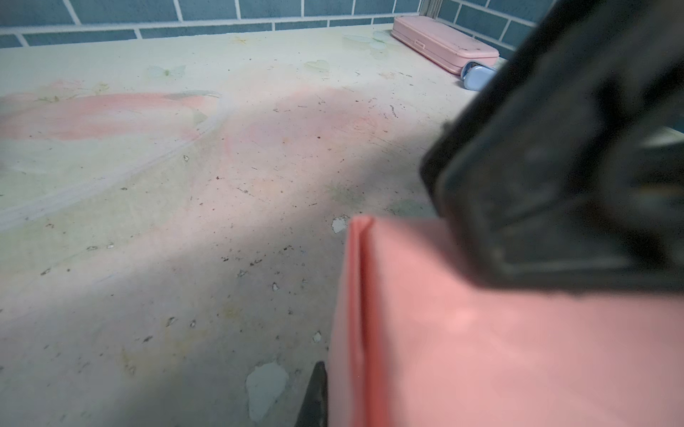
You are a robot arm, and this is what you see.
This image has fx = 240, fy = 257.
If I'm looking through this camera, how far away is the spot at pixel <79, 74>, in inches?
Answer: Somewhere near 10.4in.
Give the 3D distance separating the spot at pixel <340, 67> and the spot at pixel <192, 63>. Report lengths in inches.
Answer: Approximately 7.9in.
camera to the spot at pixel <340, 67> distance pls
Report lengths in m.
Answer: I'd say 0.356m.
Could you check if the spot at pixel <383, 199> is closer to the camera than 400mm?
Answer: yes
